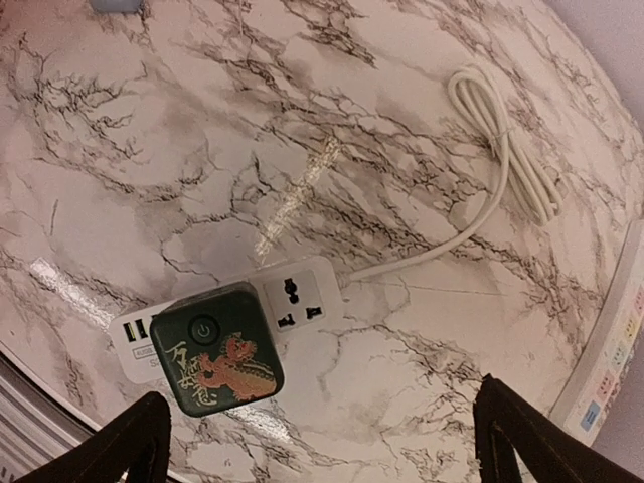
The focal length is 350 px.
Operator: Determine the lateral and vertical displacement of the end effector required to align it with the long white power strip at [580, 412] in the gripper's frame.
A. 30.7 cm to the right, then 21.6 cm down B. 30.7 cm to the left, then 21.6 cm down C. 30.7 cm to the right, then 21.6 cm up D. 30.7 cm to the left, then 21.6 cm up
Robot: A
